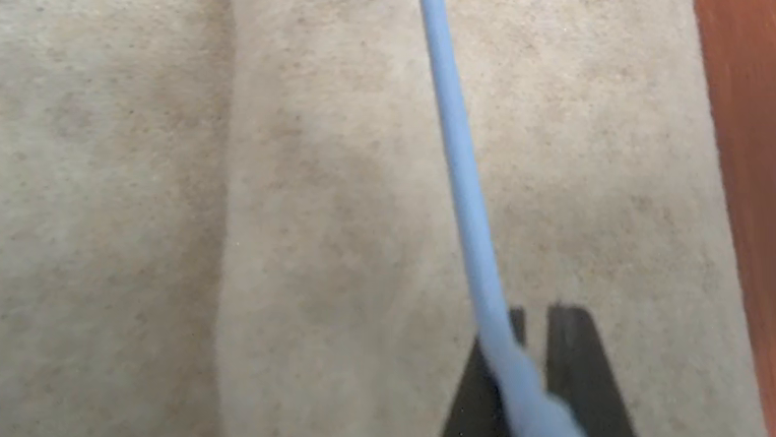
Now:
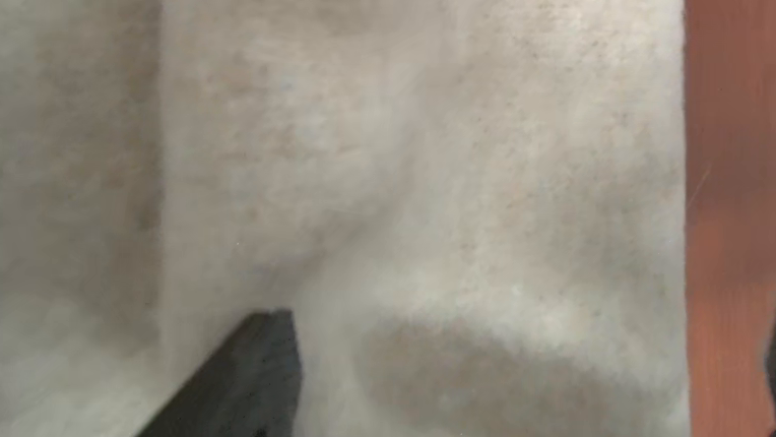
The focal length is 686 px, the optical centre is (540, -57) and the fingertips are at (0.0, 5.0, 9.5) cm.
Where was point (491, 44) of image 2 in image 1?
[505, 130]
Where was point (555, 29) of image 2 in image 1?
[564, 119]
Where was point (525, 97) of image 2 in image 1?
[541, 181]
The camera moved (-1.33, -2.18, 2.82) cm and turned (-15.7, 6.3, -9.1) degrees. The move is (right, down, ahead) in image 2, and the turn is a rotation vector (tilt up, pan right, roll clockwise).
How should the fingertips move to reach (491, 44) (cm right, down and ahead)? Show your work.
Same point in image 1: (505, 130)
Lens distortion: small, but non-square pixels can throw off triangulation
Depth ≈ 15.0 cm
Right of the camera = (x - centre x) * depth / focal length = (491 - 540) * 15.0 / 686 = -1.1 cm
Down from the camera = (y - centre y) * depth / focal length = (44 - (-57)) * 15.0 / 686 = 2.2 cm
From the fingertips = (right, down, depth) - fingertips = (-1.1, 2.2, 15.0) - (0.0, 5.0, 9.5) = (-1.1, -2.8, 5.5) cm
Between the fingers? no
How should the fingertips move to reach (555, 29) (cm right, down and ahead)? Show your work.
Same point in image 1: (564, 119)
Lens distortion: small, but non-square pixels can throw off triangulation
Depth ≈ 16.2 cm
Right of the camera = (x - centre x) * depth / focal length = (555 - 540) * 16.2 / 686 = 0.4 cm
Down from the camera = (y - centre y) * depth / focal length = (29 - (-57)) * 16.2 / 686 = 2.0 cm
From the fingertips = (right, down, depth) - fingertips = (0.4, 2.0, 16.2) - (0.0, 5.0, 9.5) = (0.4, -3.0, 6.7) cm
Between the fingers? no
